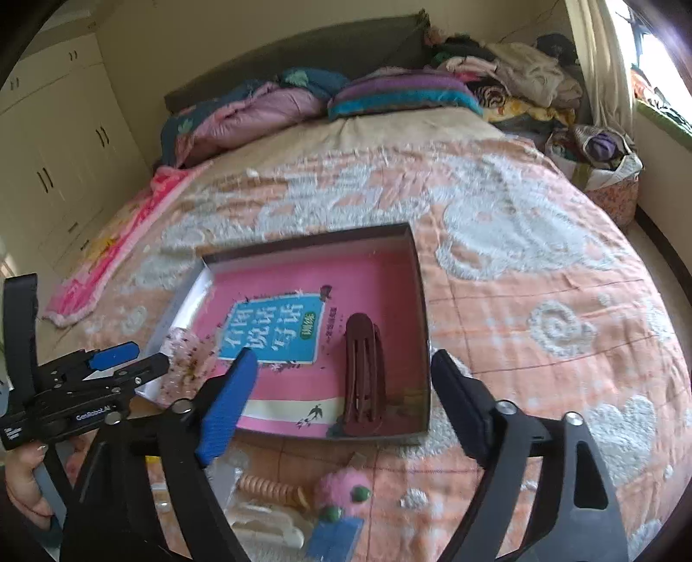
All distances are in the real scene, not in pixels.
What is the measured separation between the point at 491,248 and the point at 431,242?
77 millimetres

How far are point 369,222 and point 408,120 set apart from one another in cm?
63.6

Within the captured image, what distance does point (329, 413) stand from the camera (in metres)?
0.20

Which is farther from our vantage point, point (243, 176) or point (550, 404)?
point (243, 176)

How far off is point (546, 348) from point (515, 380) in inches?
1.85

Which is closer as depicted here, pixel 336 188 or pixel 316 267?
pixel 316 267

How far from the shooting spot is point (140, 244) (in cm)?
59.0

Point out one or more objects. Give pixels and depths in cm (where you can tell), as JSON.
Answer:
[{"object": "beige spiral tie", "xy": [272, 488]}, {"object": "white clip", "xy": [268, 525]}, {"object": "headboard", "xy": [302, 56], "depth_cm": 133.1}, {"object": "shallow box", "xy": [422, 303], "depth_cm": 21.6}, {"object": "pink pompom tie", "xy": [344, 490]}, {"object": "dark maroon hair clip", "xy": [363, 375], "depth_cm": 20.7}]

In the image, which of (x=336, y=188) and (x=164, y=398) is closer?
(x=164, y=398)

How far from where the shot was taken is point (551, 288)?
0.718 feet

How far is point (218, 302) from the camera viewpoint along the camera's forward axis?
1.078 ft

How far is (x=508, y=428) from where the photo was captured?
0.06 metres

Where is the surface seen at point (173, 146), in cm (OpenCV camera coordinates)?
(-86.8, -70.0, 101.1)

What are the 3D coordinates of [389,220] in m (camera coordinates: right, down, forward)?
(0.064, -0.090, 0.367)

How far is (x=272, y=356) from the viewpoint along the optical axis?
0.25 m

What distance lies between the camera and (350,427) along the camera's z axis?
0.588 feet

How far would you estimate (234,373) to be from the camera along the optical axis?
9.6 centimetres

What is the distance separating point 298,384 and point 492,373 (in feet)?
0.55
